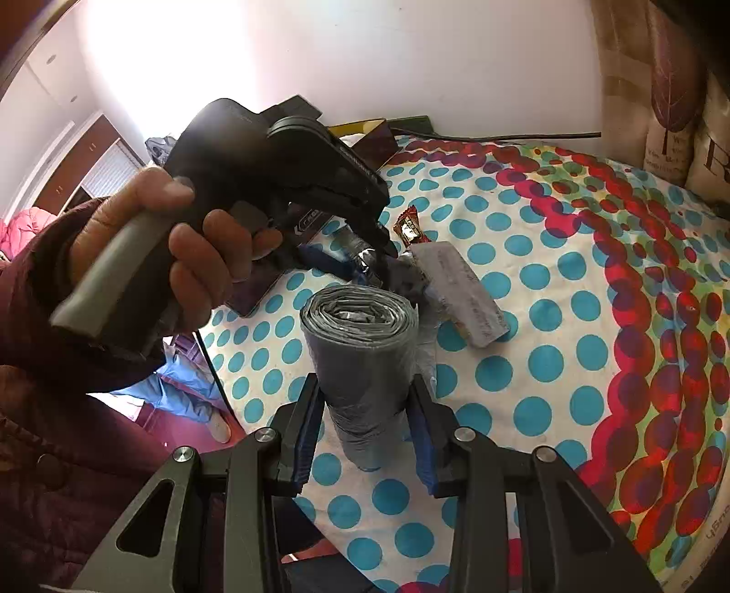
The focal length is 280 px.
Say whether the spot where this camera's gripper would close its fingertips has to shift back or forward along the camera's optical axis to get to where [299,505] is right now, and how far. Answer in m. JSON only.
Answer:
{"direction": "forward", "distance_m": 0.033}

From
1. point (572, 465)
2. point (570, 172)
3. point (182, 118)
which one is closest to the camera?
point (572, 465)

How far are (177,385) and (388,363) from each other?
1.35m

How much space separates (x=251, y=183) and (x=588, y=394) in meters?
0.22

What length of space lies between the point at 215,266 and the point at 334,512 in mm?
166

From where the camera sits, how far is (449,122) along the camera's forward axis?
0.34 metres

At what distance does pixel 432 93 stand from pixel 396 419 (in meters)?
0.42

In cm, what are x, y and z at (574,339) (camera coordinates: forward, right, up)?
(14.3, 13.7, -1.9)

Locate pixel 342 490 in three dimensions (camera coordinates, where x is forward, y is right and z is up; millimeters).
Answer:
(159, -14, -121)

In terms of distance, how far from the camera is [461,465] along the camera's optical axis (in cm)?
6.7

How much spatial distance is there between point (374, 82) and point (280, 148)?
1.243ft

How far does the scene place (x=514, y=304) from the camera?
17.7 centimetres

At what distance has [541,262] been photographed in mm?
182

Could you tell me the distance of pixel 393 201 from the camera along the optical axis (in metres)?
0.30

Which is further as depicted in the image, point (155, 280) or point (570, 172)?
point (570, 172)

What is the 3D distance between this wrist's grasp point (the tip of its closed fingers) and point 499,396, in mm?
86

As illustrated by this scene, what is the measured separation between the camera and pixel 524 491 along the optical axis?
5.8 centimetres

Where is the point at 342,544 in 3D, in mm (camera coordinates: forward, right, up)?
(135, -14, -153)

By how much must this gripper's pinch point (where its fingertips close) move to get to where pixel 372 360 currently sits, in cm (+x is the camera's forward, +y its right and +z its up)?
(-4.2, 0.2, 2.0)

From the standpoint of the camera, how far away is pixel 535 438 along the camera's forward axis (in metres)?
0.13

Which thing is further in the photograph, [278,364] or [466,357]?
[278,364]

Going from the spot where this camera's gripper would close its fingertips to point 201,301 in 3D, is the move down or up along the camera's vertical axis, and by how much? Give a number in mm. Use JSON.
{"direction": "up", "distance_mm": 40}

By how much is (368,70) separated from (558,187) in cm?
34.1

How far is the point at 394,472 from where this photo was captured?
0.500 ft

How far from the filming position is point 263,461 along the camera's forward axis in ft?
0.22

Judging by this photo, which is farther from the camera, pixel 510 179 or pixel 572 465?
pixel 510 179

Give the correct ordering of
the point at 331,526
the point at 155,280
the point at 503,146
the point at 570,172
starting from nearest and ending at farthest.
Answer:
the point at 155,280 < the point at 331,526 < the point at 570,172 < the point at 503,146
